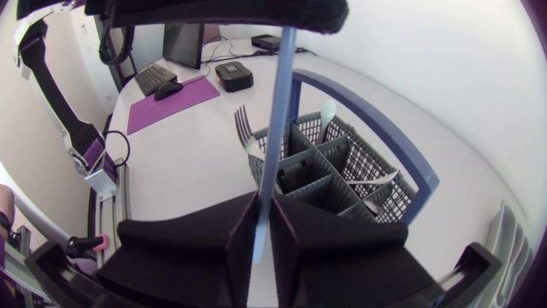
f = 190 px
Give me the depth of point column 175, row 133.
Around 49.9 centimetres.
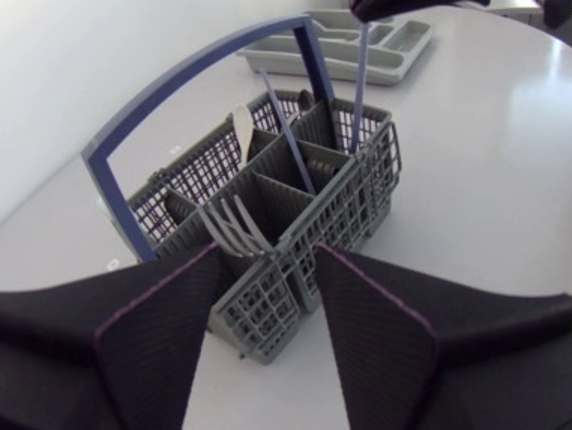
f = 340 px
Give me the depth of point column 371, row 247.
Around 33.3 centimetres.
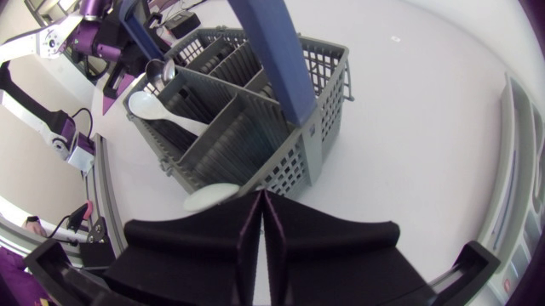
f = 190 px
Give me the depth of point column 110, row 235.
Around 20.9 centimetres.
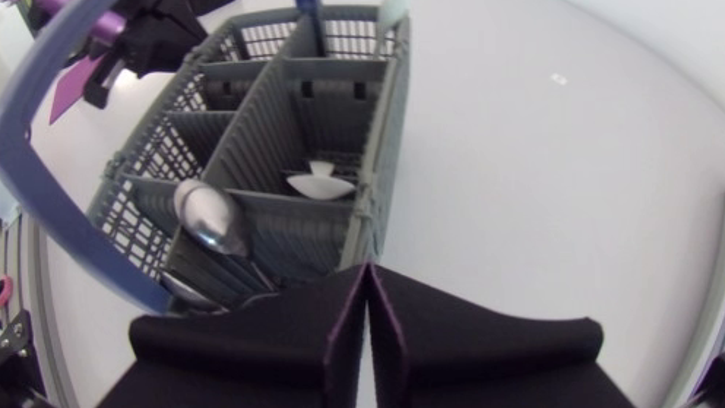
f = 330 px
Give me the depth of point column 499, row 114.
Around 30.1 centimetres.
